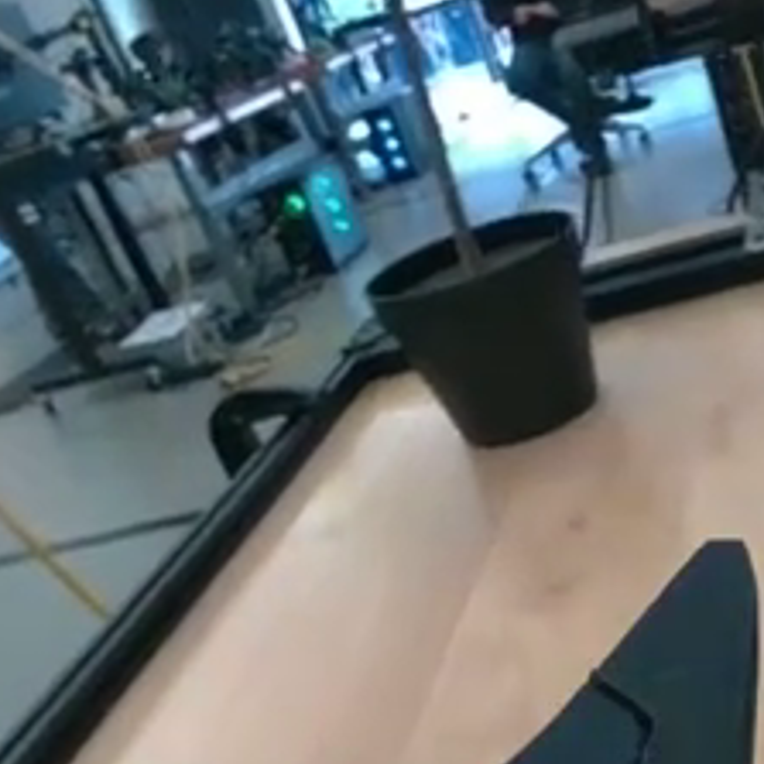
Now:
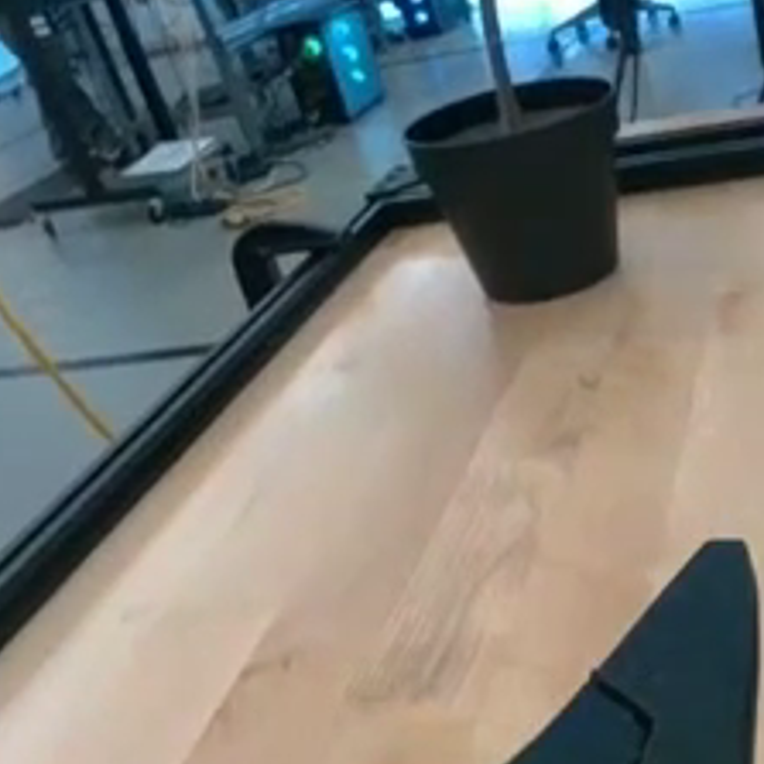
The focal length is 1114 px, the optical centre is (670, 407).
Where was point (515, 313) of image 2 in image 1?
[497, 456]
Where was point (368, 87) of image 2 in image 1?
[352, 235]
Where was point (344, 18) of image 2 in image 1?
[324, 173]
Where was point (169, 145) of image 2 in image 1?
[162, 314]
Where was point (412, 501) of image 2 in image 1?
[400, 675]
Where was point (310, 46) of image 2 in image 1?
[292, 202]
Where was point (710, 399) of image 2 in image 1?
[703, 529]
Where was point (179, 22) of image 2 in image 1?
[164, 195]
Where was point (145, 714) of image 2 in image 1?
out of view
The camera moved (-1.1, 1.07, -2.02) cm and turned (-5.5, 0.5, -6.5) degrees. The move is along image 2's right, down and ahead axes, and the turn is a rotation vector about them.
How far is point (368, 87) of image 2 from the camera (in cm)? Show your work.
In image 1: (352, 235)
Lens distortion: small
Without the rotation = (352, 235) rotated by (5.5, -0.5, 6.5) degrees = (363, 87)
Parallax in x = 363 - 368 = -5 px, too small to triangulate
Estimated depth: about 462.3 cm
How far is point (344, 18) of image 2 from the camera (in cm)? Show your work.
In image 1: (324, 173)
Lens distortion: small
Without the rotation = (324, 173) rotated by (5.5, -0.5, 6.5) degrees = (340, 18)
Parallax in x = 340 - 344 = -4 px, too small to triangulate
Estimated depth: about 448.8 cm
